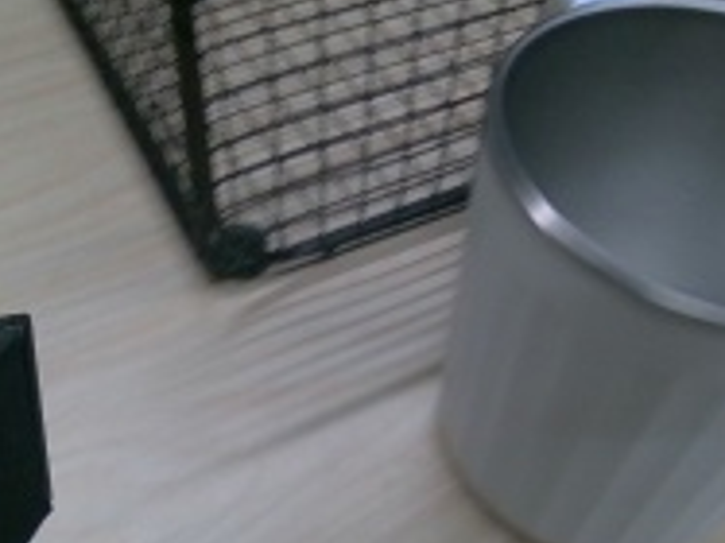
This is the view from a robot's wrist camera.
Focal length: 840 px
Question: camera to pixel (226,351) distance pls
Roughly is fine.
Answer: 24 cm.

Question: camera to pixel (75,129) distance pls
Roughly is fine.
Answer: 29 cm.

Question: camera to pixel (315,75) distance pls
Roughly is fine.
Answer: 32 cm.

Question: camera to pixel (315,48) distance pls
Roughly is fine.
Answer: 33 cm.

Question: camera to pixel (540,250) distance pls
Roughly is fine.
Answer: 13 cm.

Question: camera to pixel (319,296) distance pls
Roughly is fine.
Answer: 25 cm.

